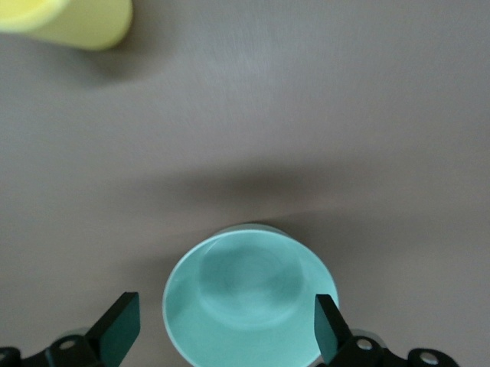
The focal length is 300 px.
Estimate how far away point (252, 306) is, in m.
0.258
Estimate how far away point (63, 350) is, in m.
0.100
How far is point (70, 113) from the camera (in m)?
0.214
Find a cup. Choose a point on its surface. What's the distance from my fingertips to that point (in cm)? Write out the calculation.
Where the fingertips would meet: pixel (228, 298), depth ≈ 16.4 cm
Cup: pixel (239, 293), depth ≈ 25.6 cm
Forward = object depth − fingertip depth = 25.6 − 16.4 = 9.2 cm
Right of the fingertips ≈ 0.3 cm
Down from the fingertips ≈ 3.1 cm
Straight-line distance = √(forward² + right² + down²) = √(9.2² + 0.3² + 3.1²) = 9.7 cm
